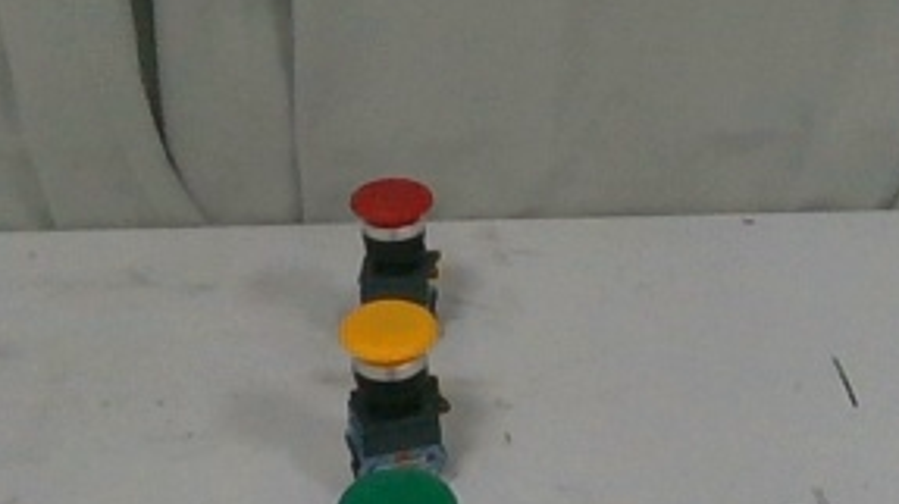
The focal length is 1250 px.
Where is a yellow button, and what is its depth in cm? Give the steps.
Pixel: (386, 333)
Endpoints: (342, 333), (436, 333)
Apparent size = 436 - 342 = 94 px
Real size: about 3.6 cm
Depth = focal length * real size / apparent size = 1250 * 3.6 / 94 = 47.9 cm
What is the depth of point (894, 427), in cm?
53.5
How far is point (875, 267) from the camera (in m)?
0.648
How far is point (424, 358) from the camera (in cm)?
47.2
